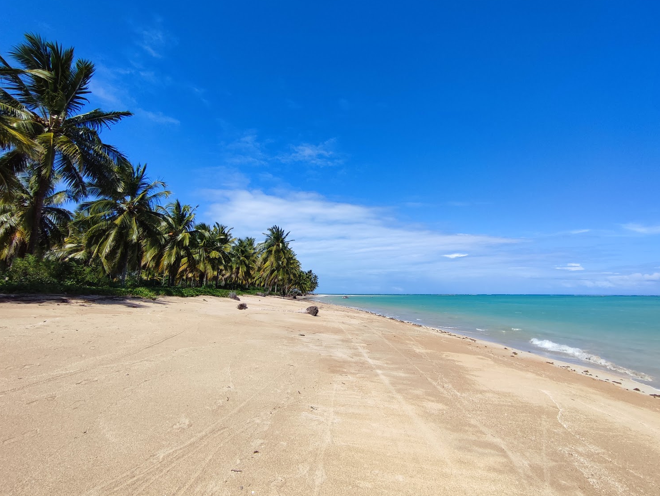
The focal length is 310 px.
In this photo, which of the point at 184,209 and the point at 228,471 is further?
the point at 184,209

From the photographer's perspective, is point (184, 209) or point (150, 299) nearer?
point (150, 299)

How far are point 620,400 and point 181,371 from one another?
10200 millimetres

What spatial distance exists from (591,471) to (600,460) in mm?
516

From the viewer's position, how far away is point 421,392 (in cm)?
649

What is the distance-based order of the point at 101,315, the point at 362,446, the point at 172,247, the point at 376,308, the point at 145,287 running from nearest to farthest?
the point at 362,446 → the point at 101,315 → the point at 145,287 → the point at 172,247 → the point at 376,308

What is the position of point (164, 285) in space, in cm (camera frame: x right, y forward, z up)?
(-1743, 3345, -397)

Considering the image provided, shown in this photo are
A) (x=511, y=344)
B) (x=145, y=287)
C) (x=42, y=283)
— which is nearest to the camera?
(x=42, y=283)

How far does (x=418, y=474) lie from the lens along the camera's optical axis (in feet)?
11.2

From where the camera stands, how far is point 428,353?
11350 mm

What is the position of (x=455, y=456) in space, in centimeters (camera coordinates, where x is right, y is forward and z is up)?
(160, 391, -264)

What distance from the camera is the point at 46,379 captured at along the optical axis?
478cm

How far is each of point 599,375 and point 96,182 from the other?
24.6 metres

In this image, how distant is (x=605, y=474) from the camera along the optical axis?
151 inches

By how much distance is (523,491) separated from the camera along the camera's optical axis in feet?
10.9

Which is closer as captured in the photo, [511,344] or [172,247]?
[511,344]

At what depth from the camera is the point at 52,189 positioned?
16287 mm

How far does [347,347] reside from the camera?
10.9m

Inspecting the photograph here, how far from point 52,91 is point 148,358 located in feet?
51.8

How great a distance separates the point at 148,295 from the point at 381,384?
17988 millimetres

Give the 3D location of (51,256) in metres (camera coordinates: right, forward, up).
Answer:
(-23.00, 26.41, -0.71)

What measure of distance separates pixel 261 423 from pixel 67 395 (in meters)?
2.69

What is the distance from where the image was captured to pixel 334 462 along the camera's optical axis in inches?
138
